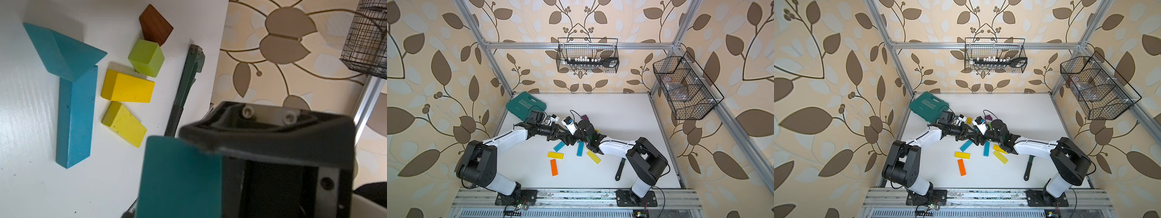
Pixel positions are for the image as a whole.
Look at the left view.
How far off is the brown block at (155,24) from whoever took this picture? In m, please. 0.283 m
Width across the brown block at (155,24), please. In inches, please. 1.7 in
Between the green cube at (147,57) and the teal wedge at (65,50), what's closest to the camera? The teal wedge
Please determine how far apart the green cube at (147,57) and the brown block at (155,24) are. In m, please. 0.044 m
